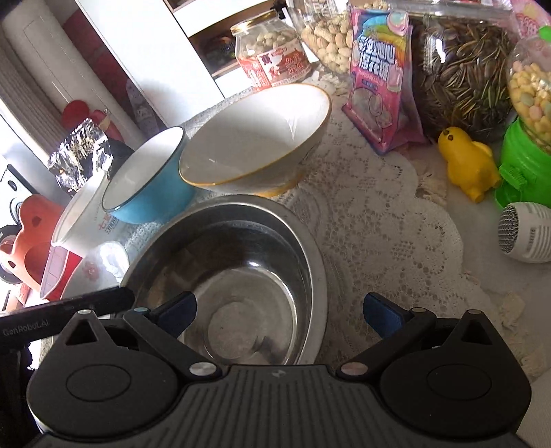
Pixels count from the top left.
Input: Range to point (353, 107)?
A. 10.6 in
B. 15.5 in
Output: A
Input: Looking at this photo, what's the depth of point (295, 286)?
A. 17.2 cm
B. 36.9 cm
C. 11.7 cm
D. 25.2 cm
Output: A
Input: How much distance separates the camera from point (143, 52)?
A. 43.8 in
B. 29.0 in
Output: A
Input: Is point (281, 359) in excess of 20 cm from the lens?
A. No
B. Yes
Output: A
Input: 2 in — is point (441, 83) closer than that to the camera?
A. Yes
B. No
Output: B
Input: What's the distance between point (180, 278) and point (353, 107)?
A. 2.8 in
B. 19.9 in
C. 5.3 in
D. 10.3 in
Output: D
